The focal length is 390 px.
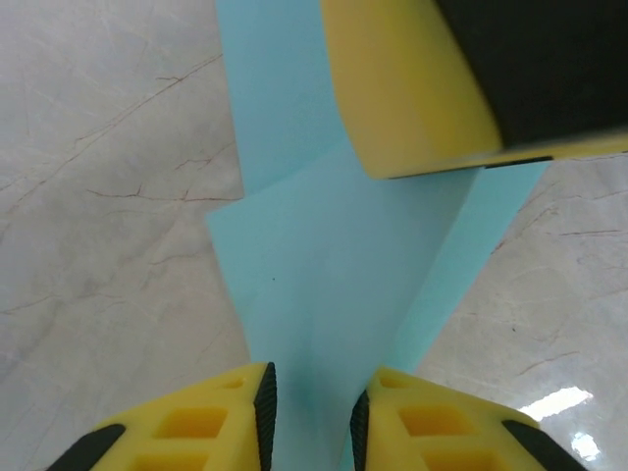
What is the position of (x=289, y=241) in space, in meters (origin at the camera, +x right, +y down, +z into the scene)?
(-0.005, 0.001, 0.115)

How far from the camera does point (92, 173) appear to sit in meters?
0.120

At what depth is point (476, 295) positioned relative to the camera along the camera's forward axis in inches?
4.43

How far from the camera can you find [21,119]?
0.123 m

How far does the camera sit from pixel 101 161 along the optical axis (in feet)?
0.396

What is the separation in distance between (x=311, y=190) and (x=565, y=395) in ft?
0.307

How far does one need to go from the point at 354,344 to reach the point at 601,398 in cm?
7.2

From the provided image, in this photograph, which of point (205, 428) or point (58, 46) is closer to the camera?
point (205, 428)

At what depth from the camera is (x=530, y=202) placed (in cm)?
11.6

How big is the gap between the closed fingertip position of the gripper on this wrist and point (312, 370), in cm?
1.4

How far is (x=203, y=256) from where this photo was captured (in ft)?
0.379

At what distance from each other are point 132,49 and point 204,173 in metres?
0.050

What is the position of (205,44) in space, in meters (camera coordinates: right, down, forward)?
(-0.034, -0.063, 0.126)

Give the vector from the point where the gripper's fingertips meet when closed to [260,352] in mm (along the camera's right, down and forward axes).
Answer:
(-15, -2, 18)

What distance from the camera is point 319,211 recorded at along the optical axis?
0.379ft

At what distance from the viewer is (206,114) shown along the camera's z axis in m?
0.122

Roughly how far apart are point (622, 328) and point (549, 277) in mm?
25

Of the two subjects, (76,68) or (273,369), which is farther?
(76,68)

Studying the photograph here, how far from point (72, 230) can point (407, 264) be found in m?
0.102

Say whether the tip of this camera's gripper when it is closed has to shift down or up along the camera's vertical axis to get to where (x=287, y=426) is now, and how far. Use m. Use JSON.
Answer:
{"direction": "down", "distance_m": 0.018}

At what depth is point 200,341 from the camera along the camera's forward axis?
0.112m

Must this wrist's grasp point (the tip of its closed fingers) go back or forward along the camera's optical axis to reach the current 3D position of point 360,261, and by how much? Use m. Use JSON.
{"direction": "forward", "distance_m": 0.020}

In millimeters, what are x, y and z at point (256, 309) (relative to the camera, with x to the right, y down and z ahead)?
(-15, 21, 112)

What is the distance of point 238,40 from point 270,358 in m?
0.101
